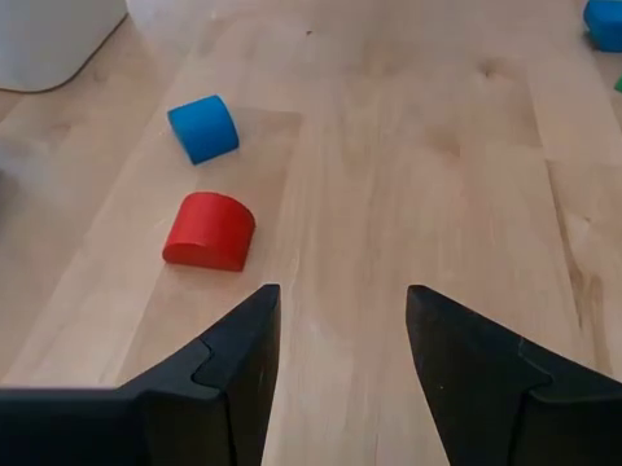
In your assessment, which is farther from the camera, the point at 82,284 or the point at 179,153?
the point at 179,153

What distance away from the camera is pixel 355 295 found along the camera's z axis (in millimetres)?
189

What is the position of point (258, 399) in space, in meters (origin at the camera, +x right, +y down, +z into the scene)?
(-0.010, 0.033, 0.081)

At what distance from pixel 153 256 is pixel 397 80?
191 millimetres

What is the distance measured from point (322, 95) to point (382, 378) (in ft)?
0.597

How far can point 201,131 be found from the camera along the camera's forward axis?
23.0 cm

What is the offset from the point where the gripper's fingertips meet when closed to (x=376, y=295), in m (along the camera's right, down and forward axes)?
(0.021, 0.008, 0.079)

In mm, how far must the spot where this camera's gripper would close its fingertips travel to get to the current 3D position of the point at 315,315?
75

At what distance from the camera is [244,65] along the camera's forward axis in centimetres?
29.2

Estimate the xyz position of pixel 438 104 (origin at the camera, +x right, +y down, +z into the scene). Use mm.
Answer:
(80, -81, 266)

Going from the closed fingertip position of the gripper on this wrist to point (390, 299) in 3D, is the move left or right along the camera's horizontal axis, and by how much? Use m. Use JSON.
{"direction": "right", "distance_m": 0.027}

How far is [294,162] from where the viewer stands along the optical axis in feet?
0.777

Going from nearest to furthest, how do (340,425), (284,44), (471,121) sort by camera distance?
(340,425), (471,121), (284,44)

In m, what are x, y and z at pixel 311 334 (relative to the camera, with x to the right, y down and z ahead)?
(0.000, 0.043, 0.178)

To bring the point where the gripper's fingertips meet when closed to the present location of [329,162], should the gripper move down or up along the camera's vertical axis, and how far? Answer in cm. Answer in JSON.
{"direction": "up", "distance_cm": 6.0}

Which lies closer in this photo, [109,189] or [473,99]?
[109,189]

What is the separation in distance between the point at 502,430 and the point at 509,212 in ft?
0.567

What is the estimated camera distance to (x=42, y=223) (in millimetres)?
213

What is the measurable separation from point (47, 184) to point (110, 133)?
4.8cm

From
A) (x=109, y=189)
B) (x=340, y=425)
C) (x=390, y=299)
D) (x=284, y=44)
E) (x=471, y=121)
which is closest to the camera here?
(x=340, y=425)

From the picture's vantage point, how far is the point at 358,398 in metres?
0.163

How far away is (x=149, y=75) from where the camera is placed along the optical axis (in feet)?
0.942

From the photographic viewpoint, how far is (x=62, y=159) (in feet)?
0.788

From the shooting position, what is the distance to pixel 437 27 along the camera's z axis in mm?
318

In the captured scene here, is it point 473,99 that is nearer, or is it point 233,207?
point 233,207

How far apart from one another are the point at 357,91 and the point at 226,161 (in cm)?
10.0

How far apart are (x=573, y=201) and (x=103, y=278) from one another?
238 millimetres
